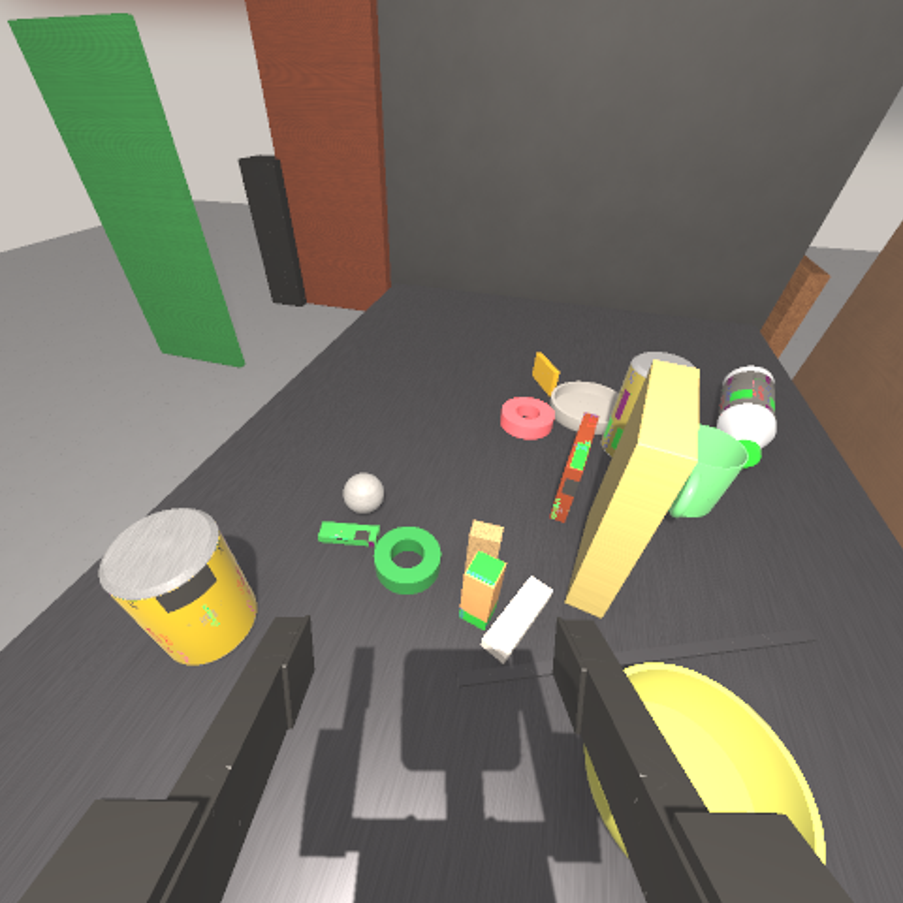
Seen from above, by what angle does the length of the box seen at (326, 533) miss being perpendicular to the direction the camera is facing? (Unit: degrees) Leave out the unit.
3
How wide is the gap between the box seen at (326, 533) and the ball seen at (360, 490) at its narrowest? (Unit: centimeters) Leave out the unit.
1.3
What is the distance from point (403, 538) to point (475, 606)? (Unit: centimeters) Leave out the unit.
9.7
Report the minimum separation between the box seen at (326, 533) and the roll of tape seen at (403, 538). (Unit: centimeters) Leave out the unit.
0.6
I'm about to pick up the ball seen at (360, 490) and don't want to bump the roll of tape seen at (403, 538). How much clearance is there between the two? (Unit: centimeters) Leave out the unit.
3.6
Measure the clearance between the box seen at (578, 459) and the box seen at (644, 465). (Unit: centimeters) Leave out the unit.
2.0
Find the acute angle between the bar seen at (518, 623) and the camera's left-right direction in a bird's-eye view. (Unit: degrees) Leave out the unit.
51
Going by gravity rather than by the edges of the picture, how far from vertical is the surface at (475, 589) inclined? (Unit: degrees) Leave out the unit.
1
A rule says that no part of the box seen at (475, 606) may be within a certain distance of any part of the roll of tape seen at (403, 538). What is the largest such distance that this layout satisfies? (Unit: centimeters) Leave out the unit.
3.5
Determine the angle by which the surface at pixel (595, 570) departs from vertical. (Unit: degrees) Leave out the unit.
0
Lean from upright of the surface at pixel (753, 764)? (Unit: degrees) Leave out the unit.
16
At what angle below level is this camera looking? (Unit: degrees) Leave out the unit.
41
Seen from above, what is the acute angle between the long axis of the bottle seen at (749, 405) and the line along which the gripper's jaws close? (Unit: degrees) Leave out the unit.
59
